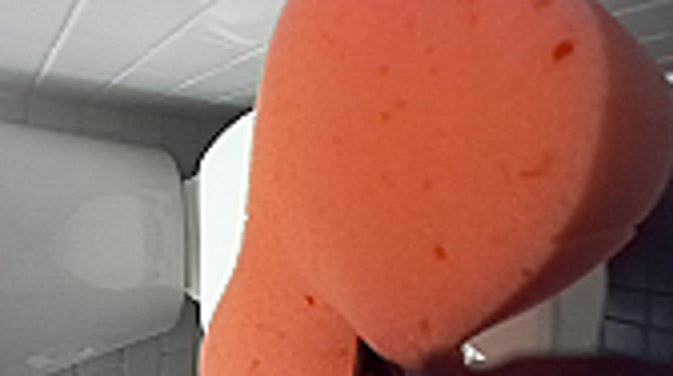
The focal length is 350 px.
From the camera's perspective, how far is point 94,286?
52.5 centimetres

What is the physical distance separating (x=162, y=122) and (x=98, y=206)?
275 mm

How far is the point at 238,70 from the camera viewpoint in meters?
0.461

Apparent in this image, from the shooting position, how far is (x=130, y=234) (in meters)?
0.561

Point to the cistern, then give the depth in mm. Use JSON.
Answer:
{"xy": [90, 242], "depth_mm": 521}

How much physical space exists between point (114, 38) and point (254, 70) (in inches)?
6.28

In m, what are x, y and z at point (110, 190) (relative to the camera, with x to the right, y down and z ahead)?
(-0.343, -0.002, 0.551)

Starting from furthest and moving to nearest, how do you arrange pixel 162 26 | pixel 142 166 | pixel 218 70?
pixel 142 166 → pixel 218 70 → pixel 162 26

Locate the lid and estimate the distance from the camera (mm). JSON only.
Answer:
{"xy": [222, 218], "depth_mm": 475}

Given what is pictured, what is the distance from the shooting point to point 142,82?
522 millimetres

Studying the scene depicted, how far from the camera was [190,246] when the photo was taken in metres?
0.629

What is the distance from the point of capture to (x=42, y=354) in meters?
0.496

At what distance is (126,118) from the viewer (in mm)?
704

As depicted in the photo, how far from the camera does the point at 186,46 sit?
0.388m

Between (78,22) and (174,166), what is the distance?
32.5 cm

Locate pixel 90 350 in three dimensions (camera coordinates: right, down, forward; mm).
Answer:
(-372, 250, 546)

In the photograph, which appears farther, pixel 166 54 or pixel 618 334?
pixel 618 334

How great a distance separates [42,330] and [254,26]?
50.9 cm

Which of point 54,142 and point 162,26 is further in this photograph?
point 54,142

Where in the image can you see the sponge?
(430, 182)
